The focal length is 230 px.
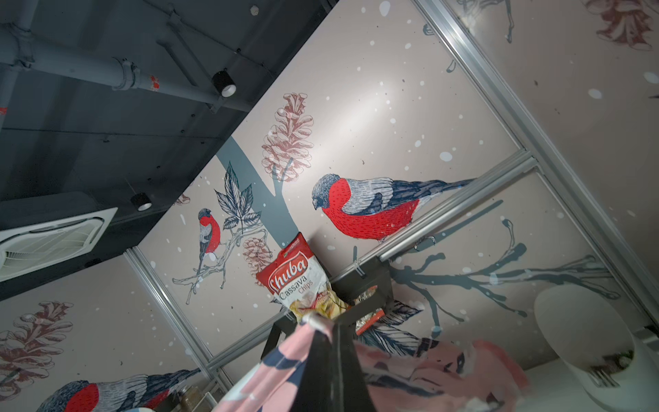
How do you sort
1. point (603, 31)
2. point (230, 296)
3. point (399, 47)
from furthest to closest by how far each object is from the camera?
point (230, 296)
point (399, 47)
point (603, 31)

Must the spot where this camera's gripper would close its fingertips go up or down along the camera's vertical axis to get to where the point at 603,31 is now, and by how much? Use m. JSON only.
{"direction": "up", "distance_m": 0.254}

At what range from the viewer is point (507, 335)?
1.899ft

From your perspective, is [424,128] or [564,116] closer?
[564,116]

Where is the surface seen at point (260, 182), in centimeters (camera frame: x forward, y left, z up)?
(69.0, 20.5, 6.0)

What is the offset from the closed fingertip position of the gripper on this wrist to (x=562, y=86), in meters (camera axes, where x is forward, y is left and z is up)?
(0.259, -0.358, 0.220)

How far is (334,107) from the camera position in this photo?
600 millimetres

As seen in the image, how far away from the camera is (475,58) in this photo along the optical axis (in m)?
0.446

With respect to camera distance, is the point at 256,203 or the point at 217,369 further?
the point at 217,369

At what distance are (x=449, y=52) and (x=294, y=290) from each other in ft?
2.069

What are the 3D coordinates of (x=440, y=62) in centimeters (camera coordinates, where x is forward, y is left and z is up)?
(49.4, -23.8, 28.2)

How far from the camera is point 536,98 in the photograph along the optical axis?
396 millimetres

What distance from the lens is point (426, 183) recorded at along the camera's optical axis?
558 millimetres

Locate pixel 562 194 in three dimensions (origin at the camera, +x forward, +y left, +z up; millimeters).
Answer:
(453, -458, 17)

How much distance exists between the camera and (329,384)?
0.069m

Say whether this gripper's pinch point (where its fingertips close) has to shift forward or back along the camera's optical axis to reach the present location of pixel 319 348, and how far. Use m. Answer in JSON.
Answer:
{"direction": "back", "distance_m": 0.018}

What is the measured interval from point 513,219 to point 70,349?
1.229 meters

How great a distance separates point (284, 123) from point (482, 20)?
472mm

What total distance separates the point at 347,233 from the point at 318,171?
0.589 feet

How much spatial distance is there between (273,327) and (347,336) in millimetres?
704

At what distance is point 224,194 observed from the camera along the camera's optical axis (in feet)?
2.413

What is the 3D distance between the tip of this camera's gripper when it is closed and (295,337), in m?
0.015

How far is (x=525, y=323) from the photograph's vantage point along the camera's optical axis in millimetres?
561

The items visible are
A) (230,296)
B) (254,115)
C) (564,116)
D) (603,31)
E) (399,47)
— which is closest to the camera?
(603,31)

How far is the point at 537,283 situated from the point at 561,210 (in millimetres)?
166

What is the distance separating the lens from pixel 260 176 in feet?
2.257
